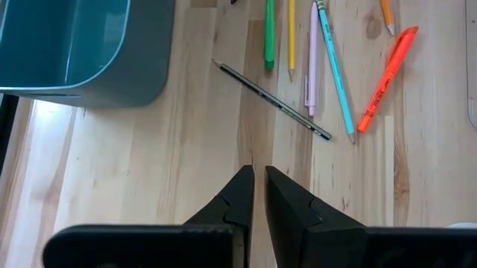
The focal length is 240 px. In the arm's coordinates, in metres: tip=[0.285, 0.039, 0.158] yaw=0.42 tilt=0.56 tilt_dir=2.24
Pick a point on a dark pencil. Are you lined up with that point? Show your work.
Dark pencil: pixel (257, 89)
Going straight down, the gripper lands at: (272, 181)
Error right in the image ~ -0.016 m
Error up in the image ~ 0.110 m
Image right, in the arm's axes = (cos(yaw), sin(yaw)) = (cos(0.42), sin(0.42)) = (0.913, 0.408)
Image up, in the arm's axes = (-sin(yaw), cos(yaw)) = (-0.408, 0.913)
Move = error right * image right + error up * image up = -0.016 * (0.913, 0.408) + 0.110 * (-0.408, 0.913) = (-0.059, 0.094) m
Goal = tip + move = (0.285, 0.039) + (-0.059, 0.094) = (0.226, 0.133) m
Length of the move = sqrt((-0.059)**2 + 0.094**2) = 0.111 m
Lined up (within 0.02 m)? 0.111 >= 0.02, so no
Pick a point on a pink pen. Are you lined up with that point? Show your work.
Pink pen: pixel (310, 79)
Going straight down, the gripper lands at: (272, 181)
Error right in the image ~ 0.048 m
Error up in the image ~ 0.119 m
Image right, in the arm's axes = (cos(yaw), sin(yaw)) = (cos(0.42), sin(0.42)) = (0.913, 0.408)
Image up, in the arm's axes = (-sin(yaw), cos(yaw)) = (-0.408, 0.913)
Move = error right * image right + error up * image up = 0.048 * (0.913, 0.408) + 0.119 * (-0.408, 0.913) = (-0.005, 0.128) m
Goal = tip + move = (0.285, 0.039) + (-0.005, 0.128) = (0.280, 0.167) m
Length of the move = sqrt((-0.005)**2 + 0.128**2) = 0.128 m
Lined up (within 0.02 m)? 0.128 >= 0.02, so no
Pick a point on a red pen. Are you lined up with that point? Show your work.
Red pen: pixel (403, 45)
Going straight down, the gripper lands at: (272, 181)
Error right in the image ~ 0.151 m
Error up in the image ~ 0.151 m
Image right, in the arm's axes = (cos(yaw), sin(yaw)) = (cos(0.42), sin(0.42)) = (0.913, 0.408)
Image up, in the arm's axes = (-sin(yaw), cos(yaw)) = (-0.408, 0.913)
Move = error right * image right + error up * image up = 0.151 * (0.913, 0.408) + 0.151 * (-0.408, 0.913) = (0.076, 0.199) m
Goal = tip + move = (0.285, 0.039) + (0.076, 0.199) = (0.361, 0.238) m
Length of the move = sqrt(0.076**2 + 0.199**2) = 0.213 m
Lined up (within 0.02 m)? 0.213 >= 0.02, so no
